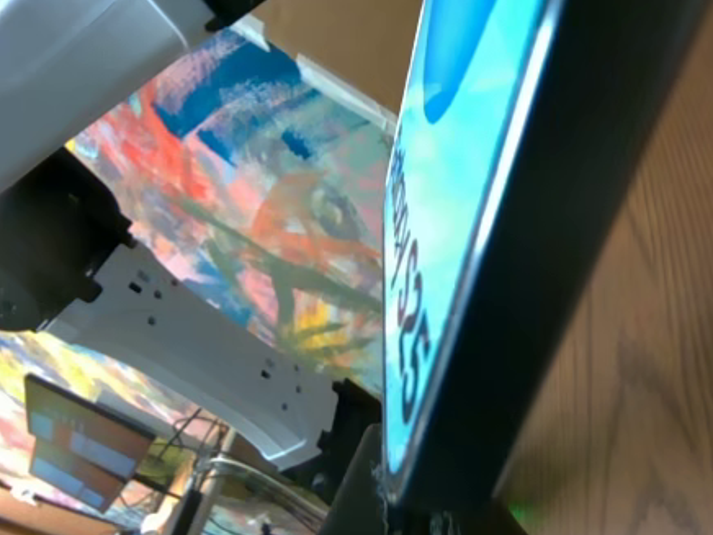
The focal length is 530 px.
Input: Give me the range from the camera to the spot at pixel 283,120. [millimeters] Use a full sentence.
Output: Seen from the camera, the spot at pixel 283,120 lies at a depth of 908 millimeters.
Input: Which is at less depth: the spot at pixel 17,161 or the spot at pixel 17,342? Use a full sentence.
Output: In the comparison between the spot at pixel 17,161 and the spot at pixel 17,342, the closer to the camera is the spot at pixel 17,161.
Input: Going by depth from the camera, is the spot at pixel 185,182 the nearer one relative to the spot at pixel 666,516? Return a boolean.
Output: False
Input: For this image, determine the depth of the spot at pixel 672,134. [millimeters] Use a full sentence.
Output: The range from the camera to the spot at pixel 672,134 is 449 millimeters.
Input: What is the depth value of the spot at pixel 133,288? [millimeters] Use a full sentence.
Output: The spot at pixel 133,288 has a depth from the camera of 333 millimeters.
